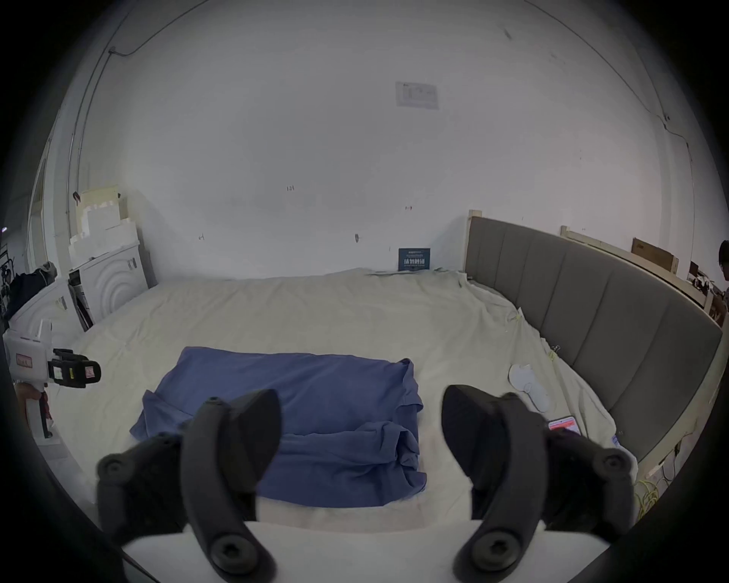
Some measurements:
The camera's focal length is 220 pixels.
Check: the shirt at (299, 418) nearer than 8 inches to camera? Yes or no?
Answer:
No
Let me know the depth of pixel (424, 226). Give it in inches. Number only.
Answer:
42.9
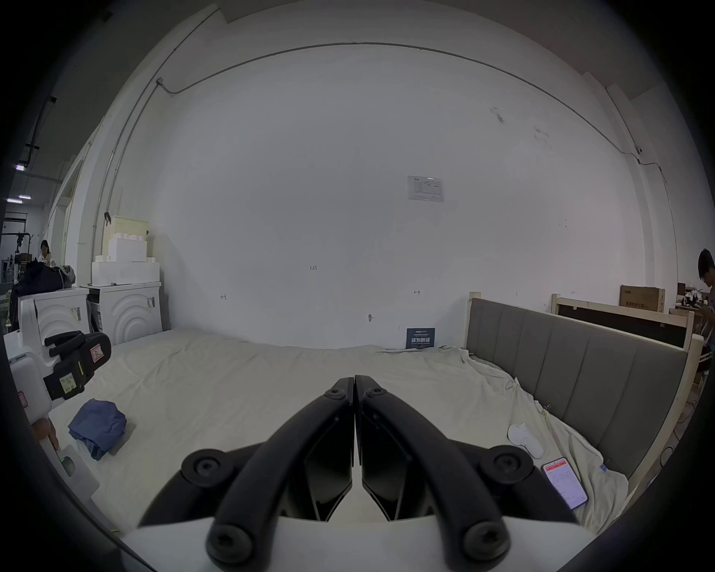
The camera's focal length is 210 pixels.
Check: pixel (442, 409) nearer than 36 inches to camera? Yes or no?
Answer:
Yes
Let me know the depth of the paper sheet at (425, 188). Give it in inches. Number only.
Answer:
46.4
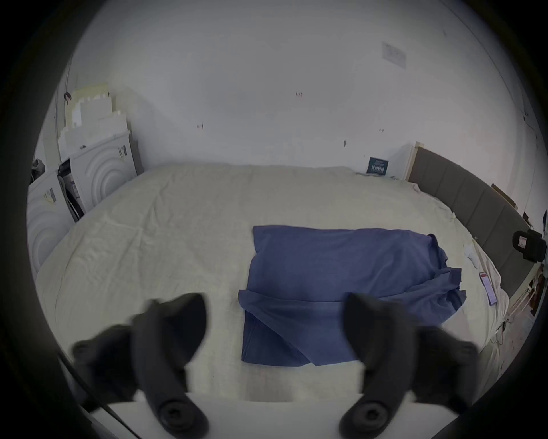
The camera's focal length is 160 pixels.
Check: the shirt at (341, 285) nearer than 9 inches to camera? Yes or no?
Answer:
No
Let me know the depth of pixel (155, 144). Give it in inches. Number only.
Answer:
37.3
